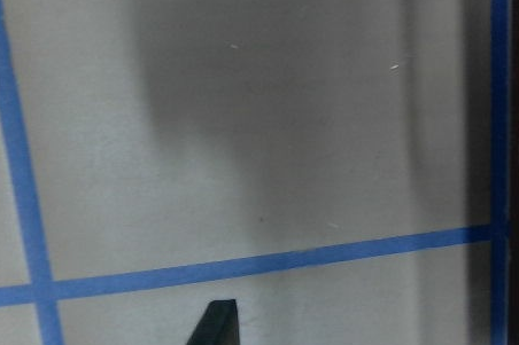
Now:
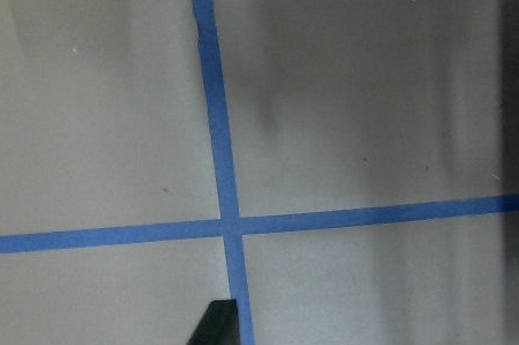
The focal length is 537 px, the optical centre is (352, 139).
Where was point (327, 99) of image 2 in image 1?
[147, 149]
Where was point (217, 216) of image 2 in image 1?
[25, 280]
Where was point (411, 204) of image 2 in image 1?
[247, 257]
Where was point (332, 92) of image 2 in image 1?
[152, 142]
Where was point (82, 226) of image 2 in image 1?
out of view
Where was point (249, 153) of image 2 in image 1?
[60, 210]
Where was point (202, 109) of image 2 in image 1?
[2, 164]
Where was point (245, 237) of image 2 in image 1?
[61, 303]
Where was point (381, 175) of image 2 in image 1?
[212, 229]
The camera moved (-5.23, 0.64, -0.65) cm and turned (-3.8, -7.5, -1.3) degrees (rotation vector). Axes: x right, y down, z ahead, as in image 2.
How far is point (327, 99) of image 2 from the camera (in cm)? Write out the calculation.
Match in image 1: (147, 149)
Lens distortion: small
With the camera's turn undone = (147, 149) rotated by (3.8, 7.5, 1.3) degrees = (224, 110)
Parallax in x = 224 - 327 = -103 px
Pixels from centre = 224 - 352 = -128 px
Depth = (focal length * move right - pixels from centre * move ahead) / parallax = (537 * (-5.23) - (-128) * (-0.65)) / (-103) = (-2808.51 - 83.2) / (-103) = -2891.71 / (-103) = 28.1 cm
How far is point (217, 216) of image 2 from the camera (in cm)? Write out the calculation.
Match in image 1: (25, 280)
Lens distortion: small
With the camera's turn undone = (25, 280) rotated by (3.8, 7.5, 1.3) degrees = (116, 228)
Parallax in x = 116 - 217 = -101 px
Pixels from centre = 116 - 352 = -236 px
Depth = (focal length * move right - pixels from centre * move ahead) / parallax = (537 * (-5.23) - (-236) * (-0.65)) / (-101) = (-2808.51 - 153.4) / (-101) = -2961.91 / (-101) = 29.3 cm
